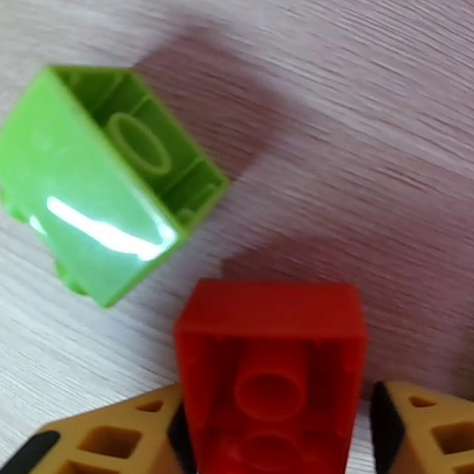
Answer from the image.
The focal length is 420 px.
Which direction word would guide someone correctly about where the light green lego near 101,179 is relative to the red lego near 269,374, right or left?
Left
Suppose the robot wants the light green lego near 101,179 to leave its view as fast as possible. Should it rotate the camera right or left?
Right
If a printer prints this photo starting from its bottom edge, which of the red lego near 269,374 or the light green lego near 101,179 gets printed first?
The red lego
